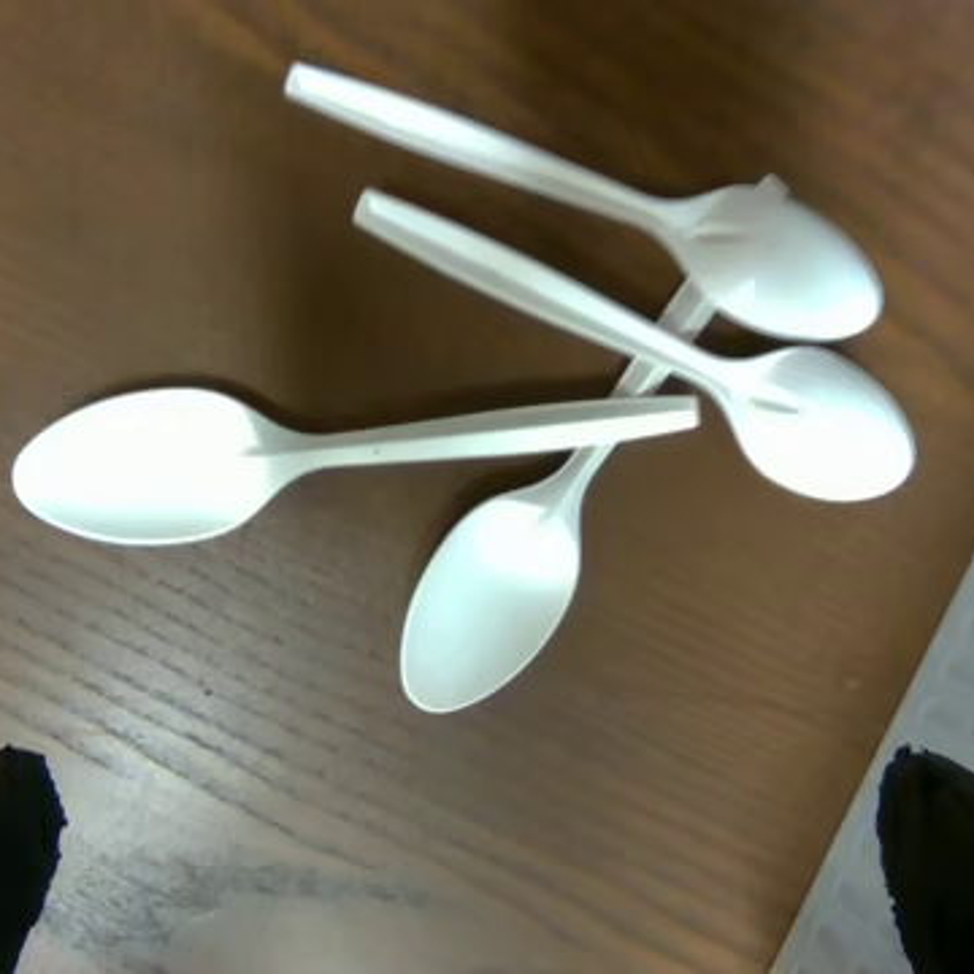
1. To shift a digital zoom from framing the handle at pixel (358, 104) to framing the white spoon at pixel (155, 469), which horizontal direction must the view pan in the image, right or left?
left
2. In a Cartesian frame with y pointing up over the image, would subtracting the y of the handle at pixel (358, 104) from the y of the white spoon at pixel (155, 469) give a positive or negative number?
negative
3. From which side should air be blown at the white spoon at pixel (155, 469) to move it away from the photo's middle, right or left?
right
